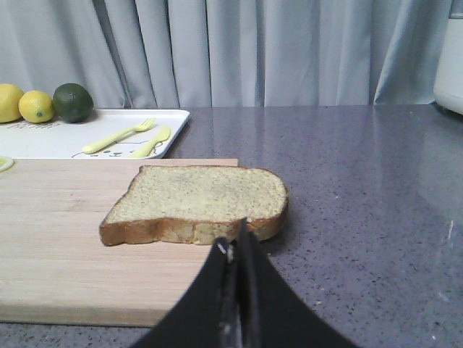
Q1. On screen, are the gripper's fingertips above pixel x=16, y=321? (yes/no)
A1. Yes.

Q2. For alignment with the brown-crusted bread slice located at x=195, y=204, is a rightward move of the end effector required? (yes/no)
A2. no

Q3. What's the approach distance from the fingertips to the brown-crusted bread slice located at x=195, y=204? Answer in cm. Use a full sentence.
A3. Looking down the gripper's axis, the fingertips are behind the brown-crusted bread slice located at x=195, y=204 by 15.9 cm.

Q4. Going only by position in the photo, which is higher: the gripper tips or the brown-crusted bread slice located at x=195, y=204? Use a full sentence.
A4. In the photo, the brown-crusted bread slice located at x=195, y=204 appears higher than the gripper tips.

